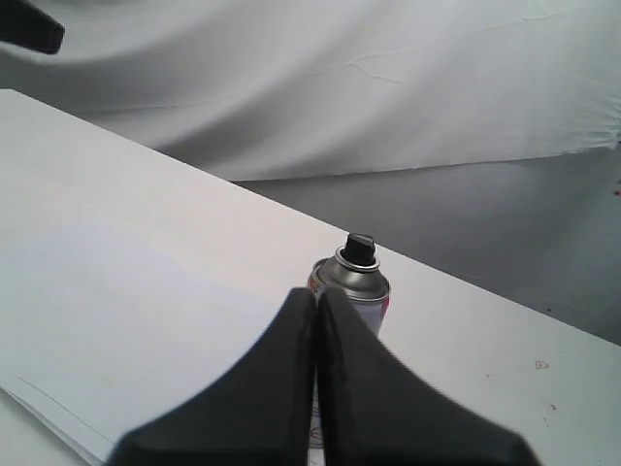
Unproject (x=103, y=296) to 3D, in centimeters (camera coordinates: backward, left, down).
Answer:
(-47.7, 20.4, 8.2)

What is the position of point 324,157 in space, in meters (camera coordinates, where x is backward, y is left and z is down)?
(-1.011, -0.031, -0.119)

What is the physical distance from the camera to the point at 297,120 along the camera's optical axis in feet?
3.35

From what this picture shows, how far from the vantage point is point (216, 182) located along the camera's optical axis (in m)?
0.84

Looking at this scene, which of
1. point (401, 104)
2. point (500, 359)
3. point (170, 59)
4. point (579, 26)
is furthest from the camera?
point (170, 59)

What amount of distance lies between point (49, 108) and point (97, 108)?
0.797 ft

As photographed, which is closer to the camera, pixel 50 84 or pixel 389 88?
pixel 389 88

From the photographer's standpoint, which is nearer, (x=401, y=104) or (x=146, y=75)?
(x=401, y=104)

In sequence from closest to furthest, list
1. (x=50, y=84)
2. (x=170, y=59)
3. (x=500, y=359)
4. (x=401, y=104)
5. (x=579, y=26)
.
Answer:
(x=500, y=359), (x=579, y=26), (x=401, y=104), (x=170, y=59), (x=50, y=84)

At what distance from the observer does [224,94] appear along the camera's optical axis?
108.0 cm

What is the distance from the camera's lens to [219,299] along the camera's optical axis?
0.52m

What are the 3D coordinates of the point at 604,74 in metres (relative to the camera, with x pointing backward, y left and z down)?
(-0.756, -0.462, -0.219)

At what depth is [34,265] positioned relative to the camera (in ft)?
1.64

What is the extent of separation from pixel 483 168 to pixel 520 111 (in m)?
0.12

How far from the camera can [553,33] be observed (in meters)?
0.79

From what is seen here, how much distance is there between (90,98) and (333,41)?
687 mm

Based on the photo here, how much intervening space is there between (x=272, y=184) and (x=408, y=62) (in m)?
0.40

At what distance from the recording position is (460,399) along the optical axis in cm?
45.5

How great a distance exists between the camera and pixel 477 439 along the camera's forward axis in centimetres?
6.1

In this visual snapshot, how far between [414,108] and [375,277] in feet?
2.10

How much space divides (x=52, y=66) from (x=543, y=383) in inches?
52.32

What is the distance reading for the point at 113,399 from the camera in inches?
14.44

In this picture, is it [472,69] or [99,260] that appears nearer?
[99,260]
